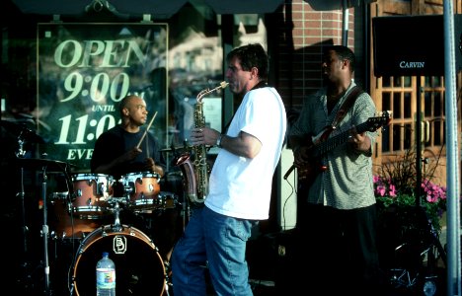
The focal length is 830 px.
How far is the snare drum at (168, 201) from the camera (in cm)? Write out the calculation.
Opposite edges: (160, 200), (177, 200)
True size ≈ 14.8 cm
Apparent size = 177 - 160 = 17 px
Distance = focal length · true size / apparent size = 830 · 14.8 / 17 = 722.6 cm
